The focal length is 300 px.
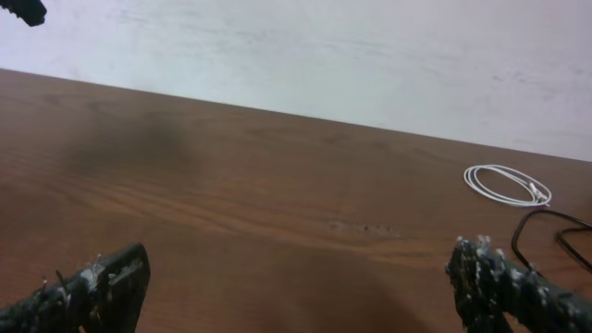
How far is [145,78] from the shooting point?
2.051 feet

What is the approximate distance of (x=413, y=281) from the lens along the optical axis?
298 mm

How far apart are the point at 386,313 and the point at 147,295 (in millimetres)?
236

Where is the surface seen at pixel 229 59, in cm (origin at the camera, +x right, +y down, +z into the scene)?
(-12.3, -20.5, 58.2)

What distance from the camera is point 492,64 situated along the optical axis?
525 millimetres

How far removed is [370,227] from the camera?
0.360 metres

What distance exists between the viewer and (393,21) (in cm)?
51.2

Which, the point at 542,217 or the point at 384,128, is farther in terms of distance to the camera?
the point at 384,128

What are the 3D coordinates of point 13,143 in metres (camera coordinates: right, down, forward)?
(-0.402, -0.031, 0.427)

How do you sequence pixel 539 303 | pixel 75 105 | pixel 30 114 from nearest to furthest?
pixel 539 303 < pixel 30 114 < pixel 75 105

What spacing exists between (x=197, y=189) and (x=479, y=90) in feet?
1.715

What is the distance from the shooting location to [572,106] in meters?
0.544

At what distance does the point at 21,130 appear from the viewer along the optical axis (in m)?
0.458

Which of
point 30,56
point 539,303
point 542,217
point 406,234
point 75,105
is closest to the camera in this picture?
point 539,303

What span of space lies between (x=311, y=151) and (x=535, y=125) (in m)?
0.441

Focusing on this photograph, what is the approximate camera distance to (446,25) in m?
0.504

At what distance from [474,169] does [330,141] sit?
0.247m

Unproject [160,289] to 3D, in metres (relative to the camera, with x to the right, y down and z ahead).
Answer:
(-0.117, 0.109, 0.263)

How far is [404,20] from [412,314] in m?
0.459

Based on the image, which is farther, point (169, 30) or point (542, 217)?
point (169, 30)

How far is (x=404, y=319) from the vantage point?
263mm

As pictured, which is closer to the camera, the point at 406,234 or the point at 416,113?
the point at 406,234

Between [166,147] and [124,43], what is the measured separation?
289mm
